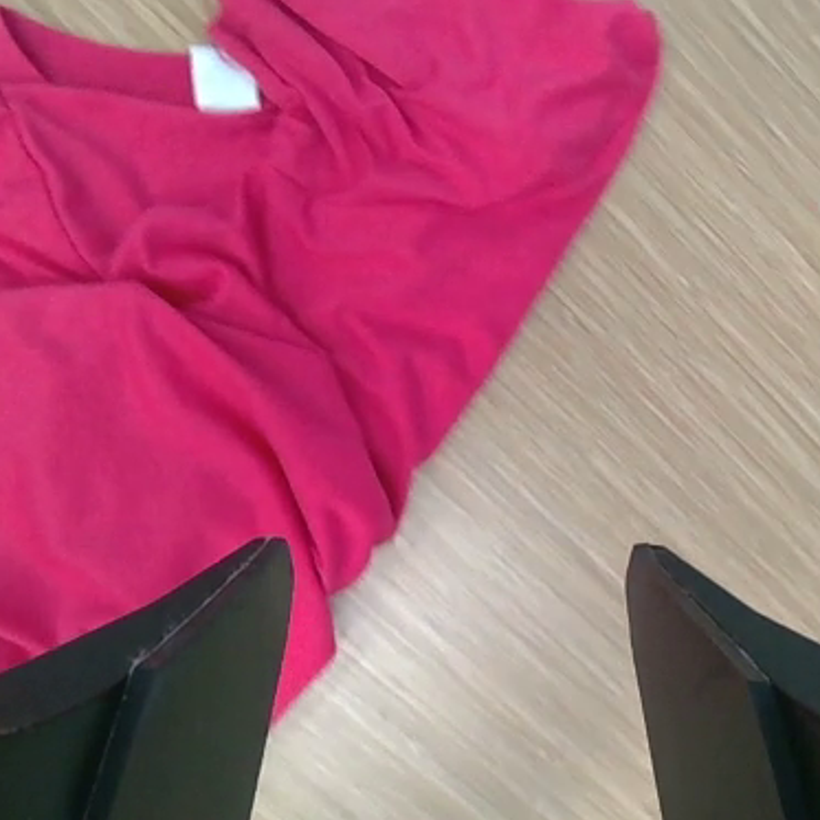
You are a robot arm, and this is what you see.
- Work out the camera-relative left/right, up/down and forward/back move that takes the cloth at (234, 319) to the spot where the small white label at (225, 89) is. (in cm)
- 0.5 centimetres to the left, 9.6 centimetres up, 0.1 centimetres forward
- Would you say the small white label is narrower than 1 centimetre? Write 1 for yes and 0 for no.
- 0
